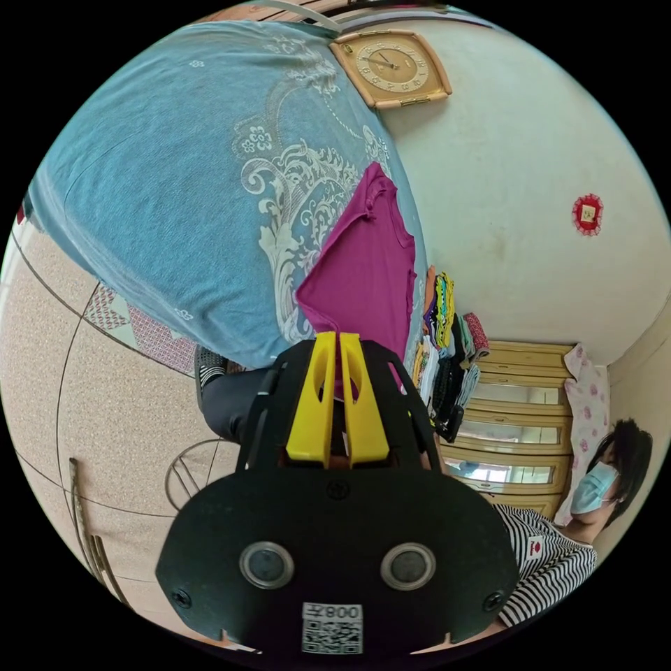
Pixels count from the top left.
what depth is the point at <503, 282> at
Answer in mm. 1276 millimeters
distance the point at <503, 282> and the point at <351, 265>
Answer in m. 1.656 meters
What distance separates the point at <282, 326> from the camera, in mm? 268 millimeters
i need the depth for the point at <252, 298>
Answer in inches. 8.7 inches
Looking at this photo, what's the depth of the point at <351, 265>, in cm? 42.6 centimeters
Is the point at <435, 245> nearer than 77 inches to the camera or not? Yes
